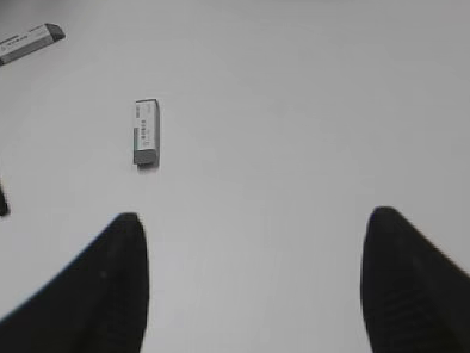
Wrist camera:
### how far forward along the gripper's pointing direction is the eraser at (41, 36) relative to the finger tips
37.9cm

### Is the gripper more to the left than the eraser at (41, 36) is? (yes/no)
no

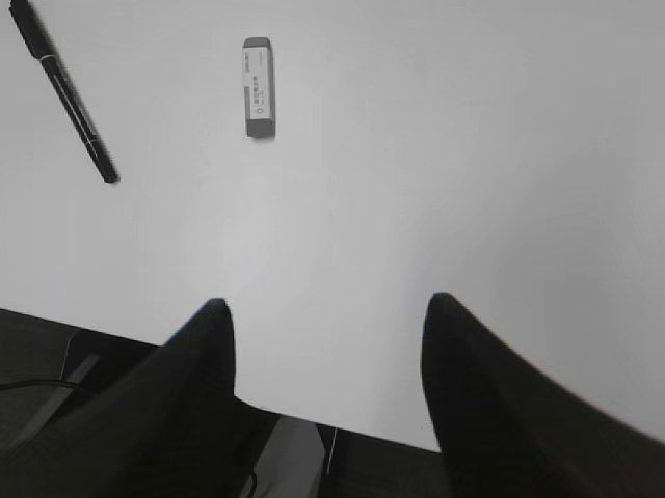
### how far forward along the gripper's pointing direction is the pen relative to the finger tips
24.6cm

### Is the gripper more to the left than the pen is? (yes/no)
no

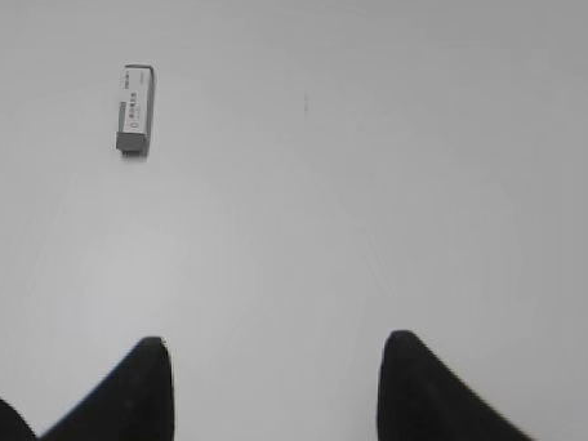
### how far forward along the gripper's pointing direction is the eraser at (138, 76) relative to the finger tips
28.2cm

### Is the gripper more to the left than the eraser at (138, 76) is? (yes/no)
no

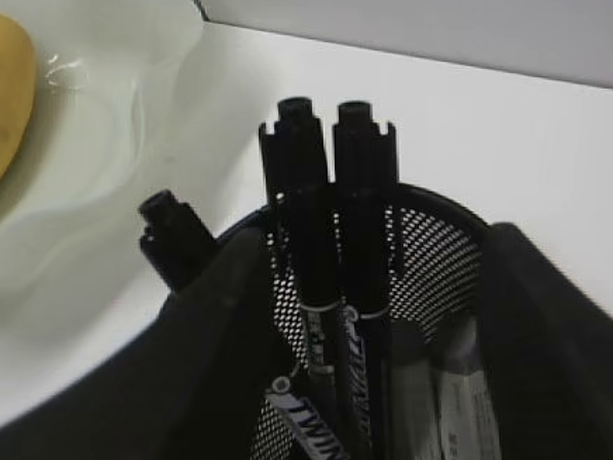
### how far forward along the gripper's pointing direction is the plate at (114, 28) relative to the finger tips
23.3cm

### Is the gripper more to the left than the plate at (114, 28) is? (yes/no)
no

